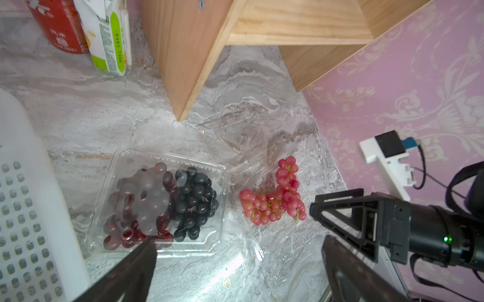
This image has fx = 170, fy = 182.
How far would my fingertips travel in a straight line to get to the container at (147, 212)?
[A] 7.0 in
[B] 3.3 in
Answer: [A] 7.0 in
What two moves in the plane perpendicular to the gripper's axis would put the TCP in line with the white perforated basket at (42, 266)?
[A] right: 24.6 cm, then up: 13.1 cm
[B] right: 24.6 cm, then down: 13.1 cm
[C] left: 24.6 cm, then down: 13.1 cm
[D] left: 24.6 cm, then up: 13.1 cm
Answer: [C] left: 24.6 cm, then down: 13.1 cm
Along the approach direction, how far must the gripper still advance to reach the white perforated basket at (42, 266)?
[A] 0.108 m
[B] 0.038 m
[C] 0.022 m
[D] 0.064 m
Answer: [D] 0.064 m
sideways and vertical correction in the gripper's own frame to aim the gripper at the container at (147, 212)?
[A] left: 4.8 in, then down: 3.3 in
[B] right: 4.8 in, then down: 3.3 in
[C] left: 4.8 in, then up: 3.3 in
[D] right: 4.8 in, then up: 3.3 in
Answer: [A] left: 4.8 in, then down: 3.3 in
